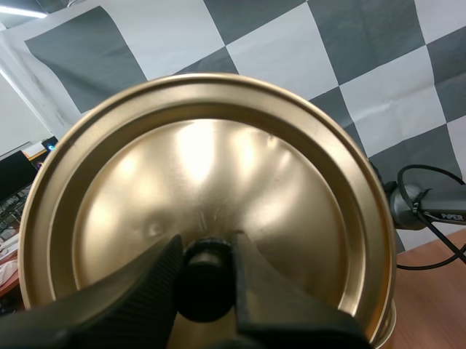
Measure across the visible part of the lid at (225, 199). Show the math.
Real size ≈ 18.0 cm
Opposite edges: (35, 181), (389, 215)
Size in the image = sqrt((389 - 35)^2 + (215 - 181)^2) = 356 px
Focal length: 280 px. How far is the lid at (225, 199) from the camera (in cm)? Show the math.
Depth = focal length * real size / size in the image = 280 * 18.0 / 356 = 14.2 cm
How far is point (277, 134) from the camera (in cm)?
15.3
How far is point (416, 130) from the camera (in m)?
0.552
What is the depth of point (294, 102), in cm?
14.7
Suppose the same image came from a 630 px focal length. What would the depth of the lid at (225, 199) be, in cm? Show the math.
Depth = focal length * real size / size in the image = 630 * 18.0 / 356 = 31.9 cm
